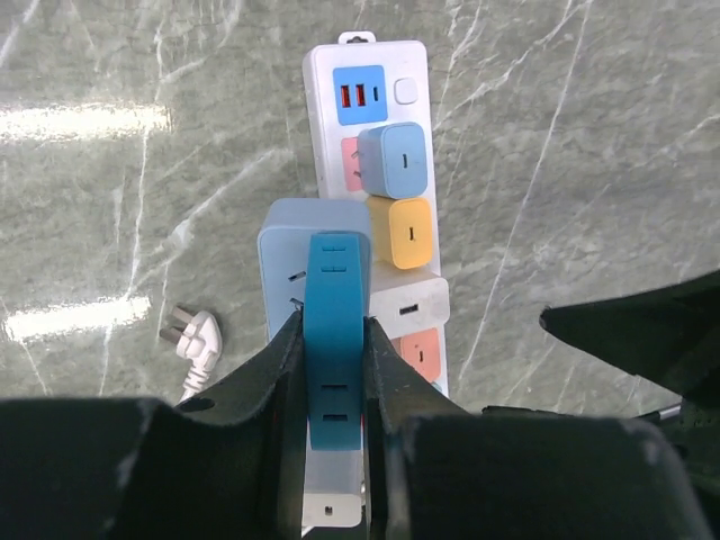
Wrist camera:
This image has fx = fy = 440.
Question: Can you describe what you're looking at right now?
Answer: My gripper is over a teal block-shaped piece with slots, beside a white power strip holding colourful plugs on a grey marbled surface.

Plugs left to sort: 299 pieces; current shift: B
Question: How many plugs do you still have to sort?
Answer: 299 pieces

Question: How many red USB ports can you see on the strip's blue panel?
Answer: Two

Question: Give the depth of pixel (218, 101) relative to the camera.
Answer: Somewhere near 11.0in.

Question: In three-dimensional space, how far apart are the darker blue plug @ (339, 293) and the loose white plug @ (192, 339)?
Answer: Looks like 8.5in.

